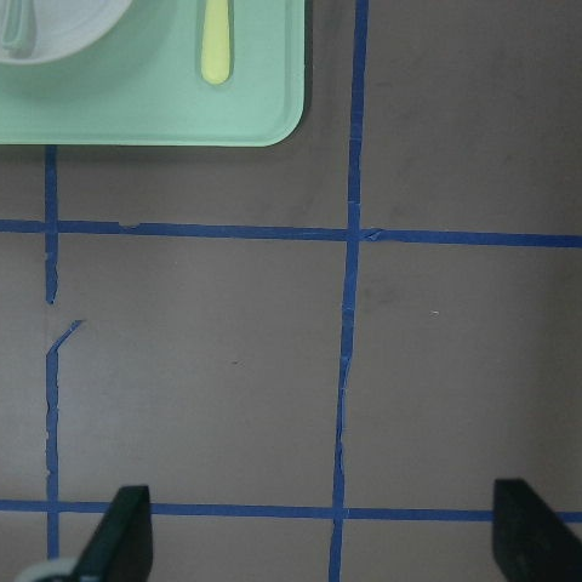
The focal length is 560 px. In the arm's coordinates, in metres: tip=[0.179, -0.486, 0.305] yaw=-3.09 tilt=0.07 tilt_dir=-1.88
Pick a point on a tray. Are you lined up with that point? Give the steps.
Tray: pixel (135, 90)
Going straight down, the gripper lands at: (285, 346)
Offset right in the picture ≈ -0.114 m
Offset up in the picture ≈ 0.207 m
Picture right, in the arm's axes = (cos(yaw), sin(yaw)) = (cos(-3.09), sin(-3.09)) = (-0.999, -0.052)
Picture up, in the arm's axes = (-sin(yaw), cos(yaw)) = (0.052, -0.999)
Move = offset right × picture right + offset up × picture up = -0.114 × (-0.999, -0.052) + 0.207 × (0.052, -0.999) = (0.125, -0.201) m
New position = tip + move = (0.179, -0.486) + (0.125, -0.201) = (0.304, -0.687) m
Length of the move = √(0.125² + (-0.201)²) = 0.237 m
Lined up (within 0.02 m)? 0.237 ≥ 0.02, so no
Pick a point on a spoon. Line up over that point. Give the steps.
Spoon: pixel (216, 43)
Going straight down, the gripper lands at: (285, 346)
Offset right in the picture ≈ -0.050 m
Offset up in the picture ≈ 0.241 m
Picture right, in the arm's axes = (cos(yaw), sin(yaw)) = (cos(-3.09), sin(-3.09)) = (-0.999, -0.052)
Picture up, in the arm's axes = (-sin(yaw), cos(yaw)) = (0.052, -0.999)
Move = offset right × picture right + offset up × picture up = -0.050 × (-0.999, -0.052) + 0.241 × (0.052, -0.999) = (0.062, -0.238) m
New position = tip + move = (0.179, -0.486) + (0.062, -0.238) = (0.241, -0.724) m
Length of the move = √(0.062² + (-0.238)²) = 0.246 m
Already lined up (within 0.02 m)? 0.246 ≥ 0.02, so no
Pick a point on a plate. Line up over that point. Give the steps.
Plate: pixel (62, 27)
Going straight down, the gripper lands at: (285, 346)
Offset right in the picture ≈ -0.168 m
Offset up in the picture ≈ 0.254 m
Picture right, in the arm's axes = (cos(yaw), sin(yaw)) = (cos(-3.09), sin(-3.09)) = (-0.999, -0.052)
Picture up, in the arm's axes = (-sin(yaw), cos(yaw)) = (0.052, -0.999)
Move = offset right × picture right + offset up × picture up = -0.168 × (-0.999, -0.052) + 0.254 × (0.052, -0.999) = (0.181, -0.245) m
New position = tip + move = (0.179, -0.486) + (0.181, -0.245) = (0.360, -0.731) m
Length of the move = √(0.181² + (-0.245)²) = 0.305 m
Already lined up (within 0.02 m)? 0.305 ≥ 0.02, so no
